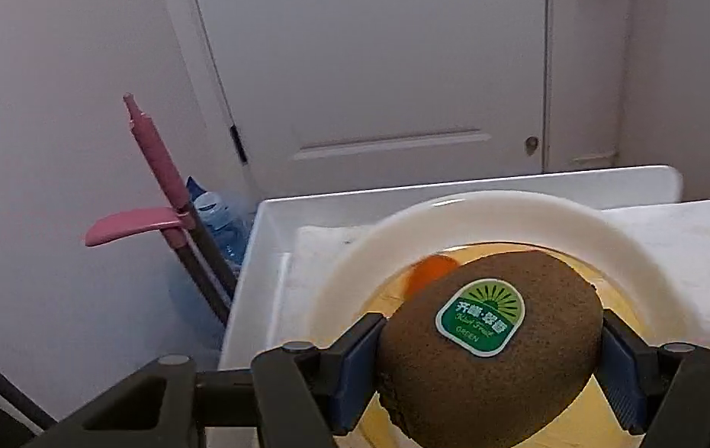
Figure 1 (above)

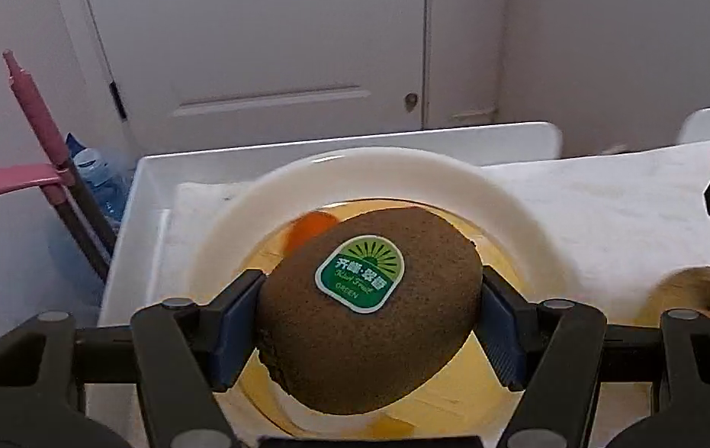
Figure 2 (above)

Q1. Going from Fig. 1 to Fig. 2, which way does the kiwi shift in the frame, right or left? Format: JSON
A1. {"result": "left"}

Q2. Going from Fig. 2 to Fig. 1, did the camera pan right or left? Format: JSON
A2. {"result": "left"}

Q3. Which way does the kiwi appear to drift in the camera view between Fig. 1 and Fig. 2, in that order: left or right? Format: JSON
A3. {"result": "left"}

